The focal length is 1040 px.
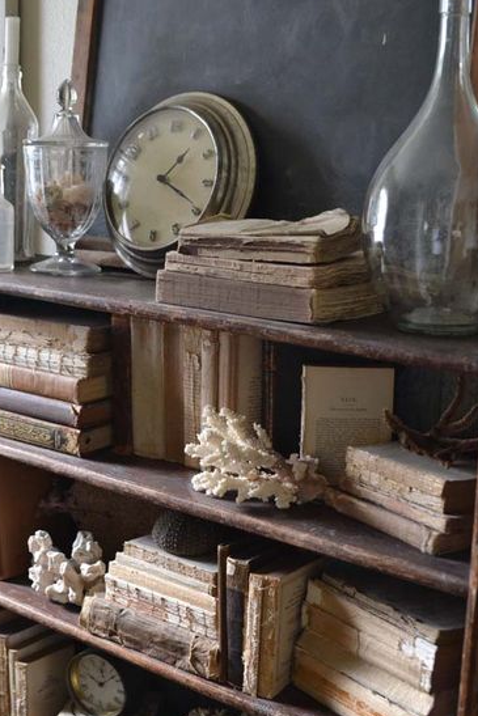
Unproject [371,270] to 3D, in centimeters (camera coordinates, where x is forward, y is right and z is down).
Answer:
(144, 18, -12)

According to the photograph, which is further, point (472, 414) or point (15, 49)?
point (15, 49)

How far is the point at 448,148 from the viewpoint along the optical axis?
4.49 ft

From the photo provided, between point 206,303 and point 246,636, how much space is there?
0.50 m

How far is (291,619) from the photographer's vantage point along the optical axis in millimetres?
1560

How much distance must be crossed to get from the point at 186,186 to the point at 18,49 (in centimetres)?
58

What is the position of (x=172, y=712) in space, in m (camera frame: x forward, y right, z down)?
(1.99, -0.13, 0.68)

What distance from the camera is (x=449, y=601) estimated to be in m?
1.48

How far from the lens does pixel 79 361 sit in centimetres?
174

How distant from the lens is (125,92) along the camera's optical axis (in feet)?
6.49

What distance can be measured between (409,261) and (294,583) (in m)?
0.51

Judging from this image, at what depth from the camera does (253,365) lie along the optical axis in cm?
163

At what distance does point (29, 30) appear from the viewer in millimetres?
2185

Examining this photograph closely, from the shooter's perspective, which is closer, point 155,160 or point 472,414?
point 472,414

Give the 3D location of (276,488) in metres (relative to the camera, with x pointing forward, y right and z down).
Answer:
(1.51, 0.06, 0.19)

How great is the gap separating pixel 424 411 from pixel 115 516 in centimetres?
68

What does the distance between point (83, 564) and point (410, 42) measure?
1.04 metres

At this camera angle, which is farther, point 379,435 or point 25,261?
point 25,261

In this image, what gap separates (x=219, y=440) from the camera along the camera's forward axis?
61.8 inches

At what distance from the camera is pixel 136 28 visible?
1950 mm

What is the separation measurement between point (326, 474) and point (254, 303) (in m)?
0.28
